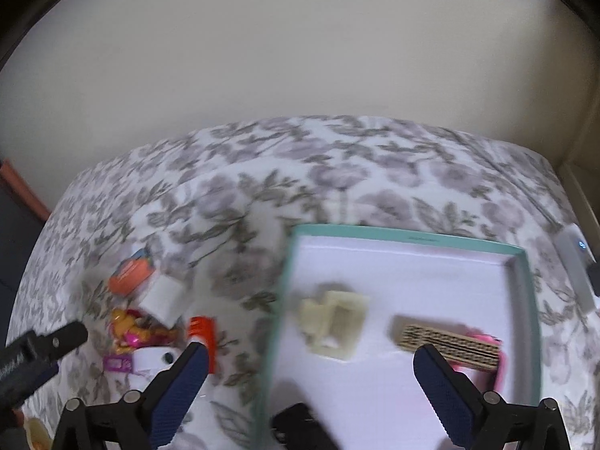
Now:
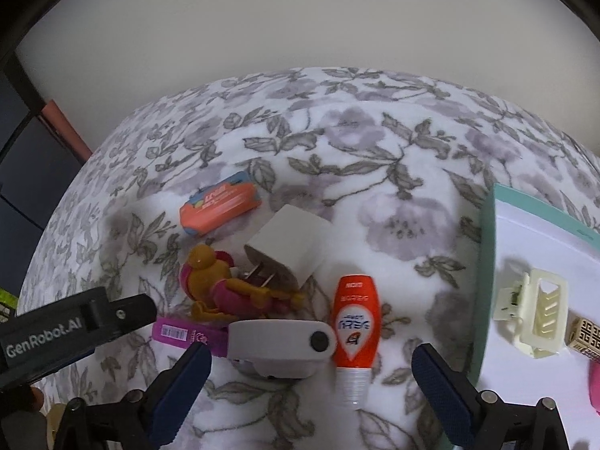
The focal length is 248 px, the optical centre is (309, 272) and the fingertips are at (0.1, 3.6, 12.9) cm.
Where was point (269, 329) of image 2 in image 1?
[146, 353]
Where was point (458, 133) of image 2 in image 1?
[301, 175]
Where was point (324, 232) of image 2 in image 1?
[180, 290]
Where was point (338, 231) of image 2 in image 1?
[195, 285]
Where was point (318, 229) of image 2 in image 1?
[176, 289]
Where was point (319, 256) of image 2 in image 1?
[181, 305]
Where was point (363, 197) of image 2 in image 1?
[213, 257]
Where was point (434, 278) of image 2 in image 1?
[255, 310]
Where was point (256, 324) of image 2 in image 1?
[141, 351]
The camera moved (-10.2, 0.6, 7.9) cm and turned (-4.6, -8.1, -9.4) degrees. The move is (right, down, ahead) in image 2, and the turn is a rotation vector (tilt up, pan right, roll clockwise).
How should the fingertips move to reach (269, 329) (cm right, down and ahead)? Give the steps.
Match in image 1: (146, 353)
Lens distortion: too large to triangulate
Depth ≈ 10.9 cm
Right of the camera = (x - centre x) × depth / focal length = (269 - 309) × 10.9 / 248 = -1.8 cm
Down from the camera = (y - centre y) × depth / focal length = (329 - 272) × 10.9 / 248 = 2.5 cm
Offset = (right, down, depth) - fingertips = (-1.8, 2.5, 10.9) - (0.1, 3.6, 12.9) = (-1.9, -1.1, -2.0) cm
Between the fingers? maybe
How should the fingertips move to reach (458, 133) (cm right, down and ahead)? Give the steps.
Match in image 1: (301, 175)
Lens distortion: too large to triangulate
Depth ≈ 19.1 cm
Right of the camera ≈ 15.4 cm
Down from the camera ≈ -14.3 cm
Offset = (right, down, depth) - fingertips = (15.4, -14.3, 19.1) - (0.1, 3.6, 12.9) = (15.3, -17.9, 6.2) cm
Between the fingers? no
